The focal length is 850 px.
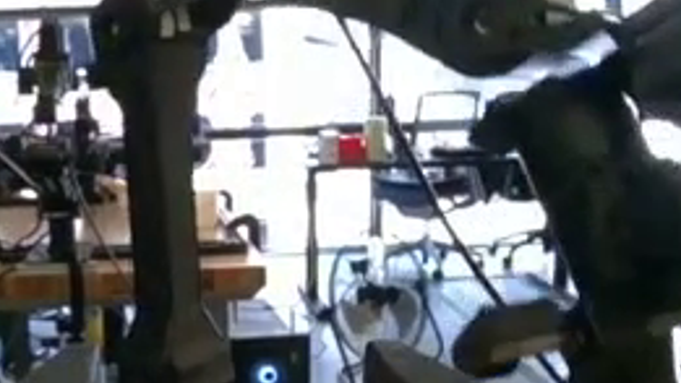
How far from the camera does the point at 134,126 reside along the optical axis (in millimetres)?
586

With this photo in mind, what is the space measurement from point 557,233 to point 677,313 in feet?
0.21

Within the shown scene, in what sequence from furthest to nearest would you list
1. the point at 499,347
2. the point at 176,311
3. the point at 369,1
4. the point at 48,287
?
the point at 48,287 > the point at 176,311 > the point at 369,1 > the point at 499,347

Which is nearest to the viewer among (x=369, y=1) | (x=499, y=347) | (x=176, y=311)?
(x=499, y=347)

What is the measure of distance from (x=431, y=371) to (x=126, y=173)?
52.4 centimetres

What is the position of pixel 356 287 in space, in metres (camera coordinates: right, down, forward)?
(0.050, 0.403, 3.604)

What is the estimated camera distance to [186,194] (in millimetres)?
600

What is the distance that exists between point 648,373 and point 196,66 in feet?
1.15

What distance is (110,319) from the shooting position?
60.83 inches

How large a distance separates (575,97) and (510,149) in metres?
0.04

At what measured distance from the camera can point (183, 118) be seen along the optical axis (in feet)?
1.95

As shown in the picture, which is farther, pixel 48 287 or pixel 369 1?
pixel 48 287

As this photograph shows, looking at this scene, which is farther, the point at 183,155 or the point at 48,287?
the point at 48,287

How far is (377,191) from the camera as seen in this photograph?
421.1 centimetres

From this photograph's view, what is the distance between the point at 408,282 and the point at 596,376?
10.985 ft

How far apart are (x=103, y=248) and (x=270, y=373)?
902 millimetres

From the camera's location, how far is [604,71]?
44.2 cm

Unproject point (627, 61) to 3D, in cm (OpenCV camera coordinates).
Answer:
(13.1, -6.0, 43.6)

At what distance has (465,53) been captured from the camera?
461 mm

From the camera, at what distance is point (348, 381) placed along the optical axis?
10.742 feet

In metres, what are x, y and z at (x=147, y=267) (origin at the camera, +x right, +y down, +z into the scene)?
(-0.139, 0.054, 0.596)

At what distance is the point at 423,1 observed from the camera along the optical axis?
18.64 inches

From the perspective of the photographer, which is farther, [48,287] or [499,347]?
[48,287]
